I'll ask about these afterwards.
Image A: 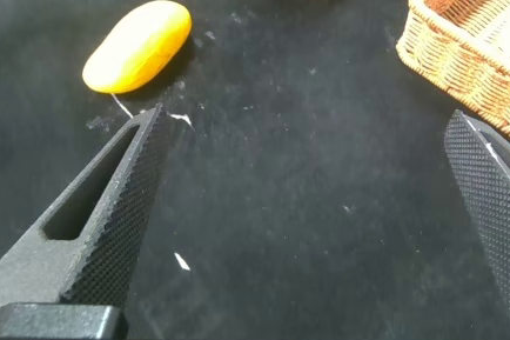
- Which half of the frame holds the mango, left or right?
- Left
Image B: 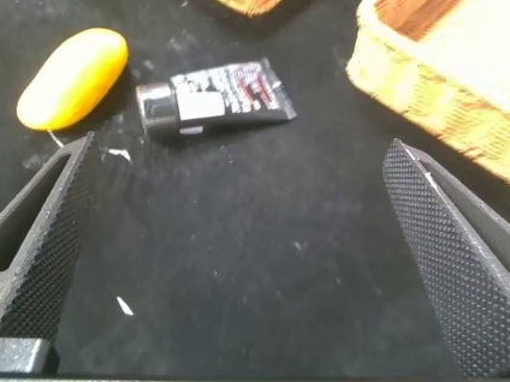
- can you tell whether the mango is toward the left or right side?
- Left
